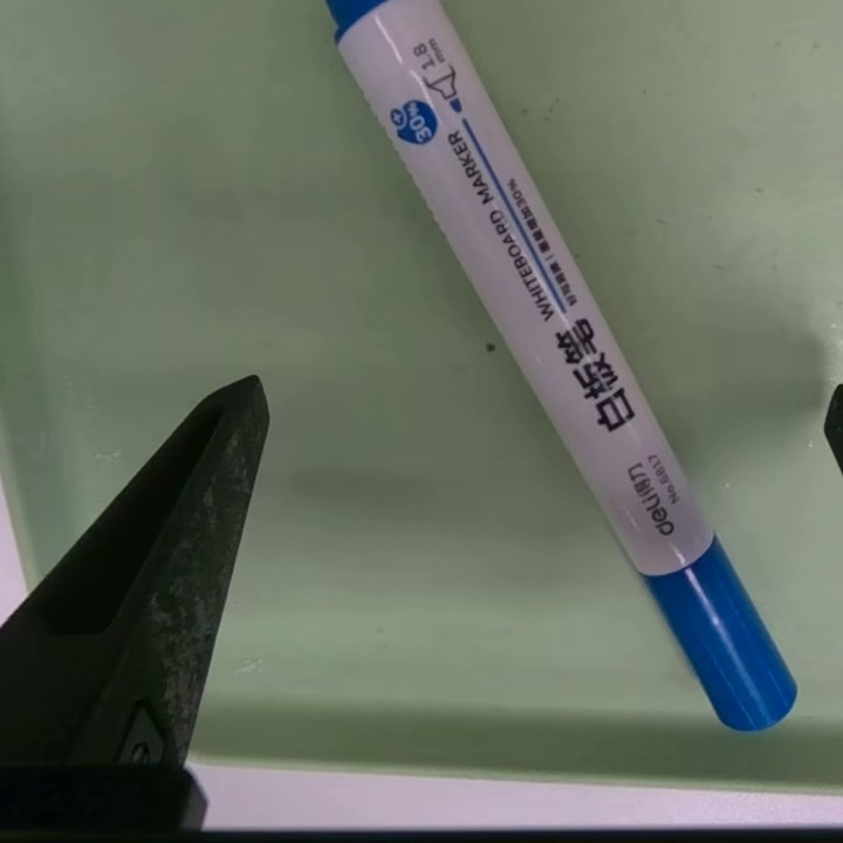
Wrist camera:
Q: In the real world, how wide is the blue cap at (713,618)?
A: roughly 0.015 m
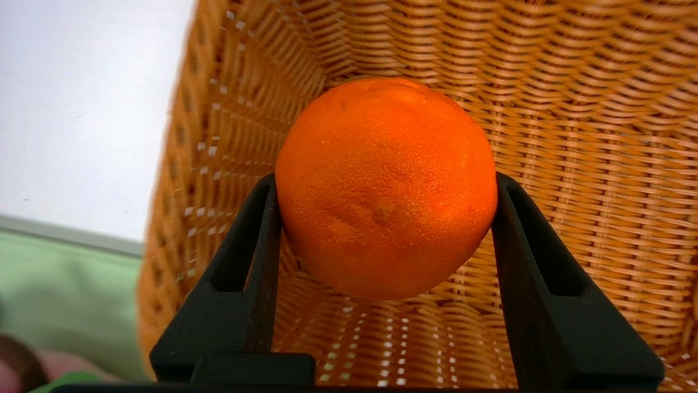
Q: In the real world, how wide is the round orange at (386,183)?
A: roughly 0.063 m
